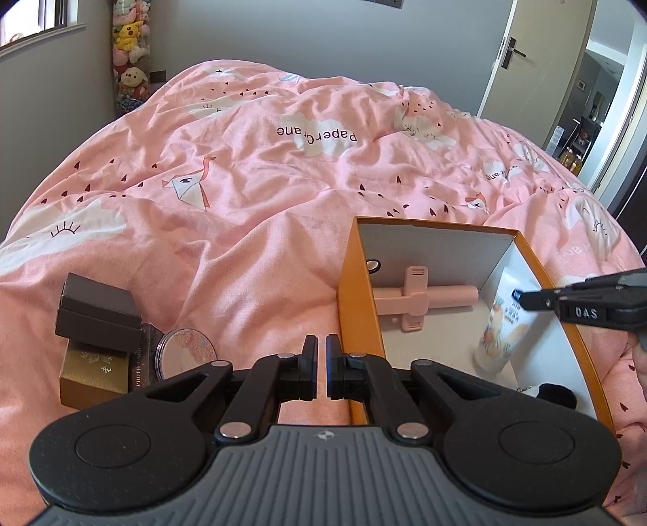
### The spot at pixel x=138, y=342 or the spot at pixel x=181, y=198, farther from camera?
spot at pixel x=181, y=198

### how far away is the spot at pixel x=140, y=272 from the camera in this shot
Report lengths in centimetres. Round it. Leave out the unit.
27

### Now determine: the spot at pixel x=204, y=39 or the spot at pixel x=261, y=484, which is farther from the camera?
spot at pixel x=204, y=39

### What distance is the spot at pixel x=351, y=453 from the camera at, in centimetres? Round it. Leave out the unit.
5

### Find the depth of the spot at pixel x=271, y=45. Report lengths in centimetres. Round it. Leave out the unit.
150

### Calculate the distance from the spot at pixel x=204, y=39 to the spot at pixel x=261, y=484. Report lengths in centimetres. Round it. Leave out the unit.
219

